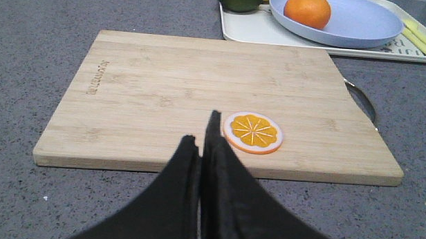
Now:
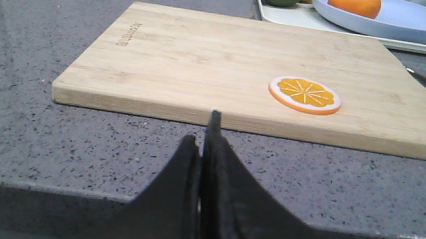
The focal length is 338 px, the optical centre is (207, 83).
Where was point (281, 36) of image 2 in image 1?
[238, 60]
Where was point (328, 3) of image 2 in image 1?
[283, 13]
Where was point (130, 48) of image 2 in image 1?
[99, 96]
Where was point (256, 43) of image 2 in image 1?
[215, 72]
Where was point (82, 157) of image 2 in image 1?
[66, 222]
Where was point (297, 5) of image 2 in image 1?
[258, 8]
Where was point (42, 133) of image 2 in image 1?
[30, 201]
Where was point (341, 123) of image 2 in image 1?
[281, 161]
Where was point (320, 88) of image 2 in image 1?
[266, 123]
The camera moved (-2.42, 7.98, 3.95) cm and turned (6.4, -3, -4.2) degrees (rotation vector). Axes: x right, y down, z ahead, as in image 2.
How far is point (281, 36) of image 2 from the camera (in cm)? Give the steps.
Match in image 1: (238, 60)
Lens distortion: small
Corrected for the turn = (238, 60) rotated by (-6.4, 3, 4.2) degrees = (256, 101)
Parallax in y = 101 - 36 = 65 px
Pixels from centre = 101 - 83 = 18 px
Depth = (focal length * move down - pixels from centre * move ahead) / parallax = (338 * 7.98 - 18 * 3.95) / 65 = (2697.24 - 71.1) / 65 = 2626.14 / 65 = 40.4 cm
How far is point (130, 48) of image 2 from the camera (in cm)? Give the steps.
Match in image 1: (99, 96)
Lens distortion: small
Corrected for the turn = (99, 96) rotated by (-6.4, 3, 4.2) degrees = (115, 126)
Parallax in y = 126 - 48 = 78 px
Pixels from centre = 126 - 83 = 43 px
Depth = (focal length * move down - pixels from centre * move ahead) / parallax = (338 * 7.98 - 43 * 3.95) / 78 = (2697.24 - 169.85) / 78 = 2527.39 / 78 = 32.4 cm
